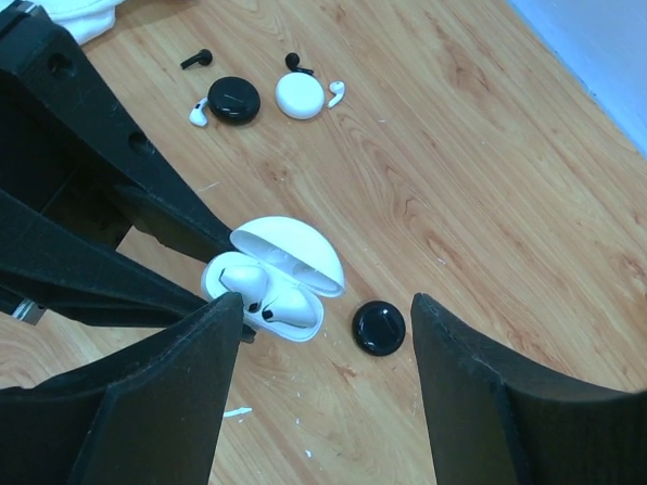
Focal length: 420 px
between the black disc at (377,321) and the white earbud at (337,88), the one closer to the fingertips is the black disc.
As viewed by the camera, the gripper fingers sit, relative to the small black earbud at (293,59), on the right.
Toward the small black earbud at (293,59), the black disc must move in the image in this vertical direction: up.
